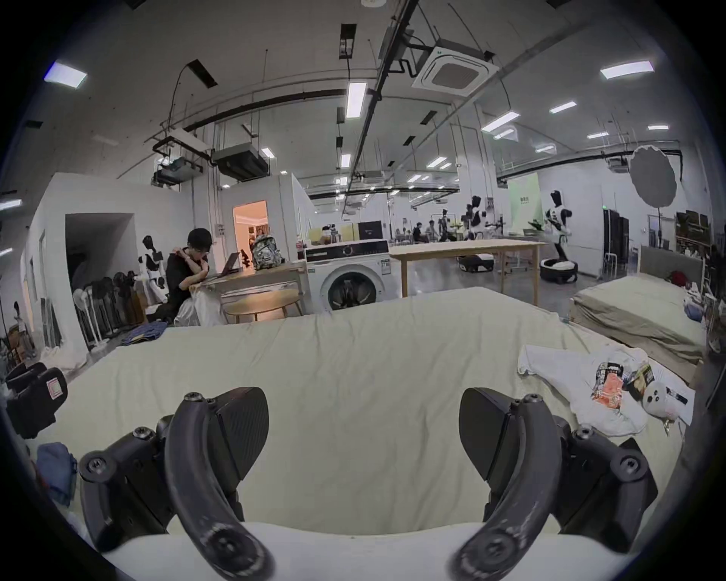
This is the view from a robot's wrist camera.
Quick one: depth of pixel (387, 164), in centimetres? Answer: 802.3 centimetres, roughly.
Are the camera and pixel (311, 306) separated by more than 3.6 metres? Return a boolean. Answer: false
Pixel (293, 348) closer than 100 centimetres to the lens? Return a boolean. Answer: true
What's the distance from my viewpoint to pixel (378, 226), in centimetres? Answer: That's 800.3 centimetres.
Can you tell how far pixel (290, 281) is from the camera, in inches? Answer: It's 64.9 inches away.
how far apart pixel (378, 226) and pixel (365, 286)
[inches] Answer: 271.8 inches or so.
